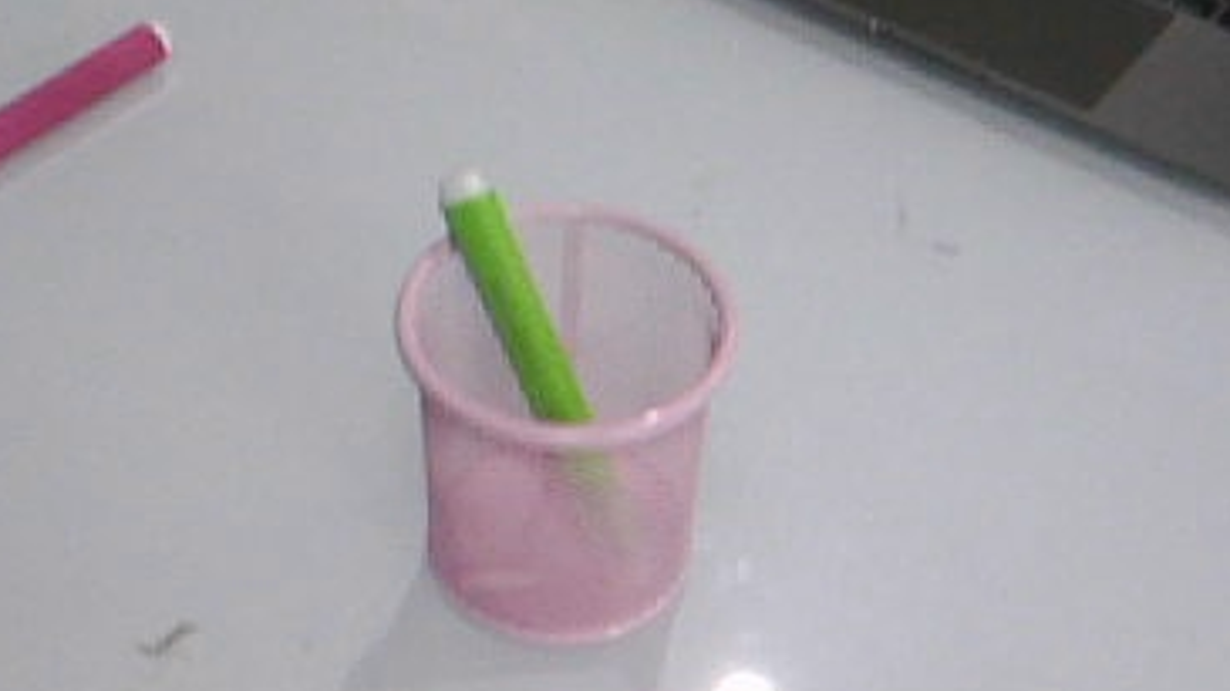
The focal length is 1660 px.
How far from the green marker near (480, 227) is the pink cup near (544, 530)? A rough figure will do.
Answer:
8 cm
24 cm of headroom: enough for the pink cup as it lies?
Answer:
Yes
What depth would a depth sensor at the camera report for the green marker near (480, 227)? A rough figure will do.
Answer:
43 cm
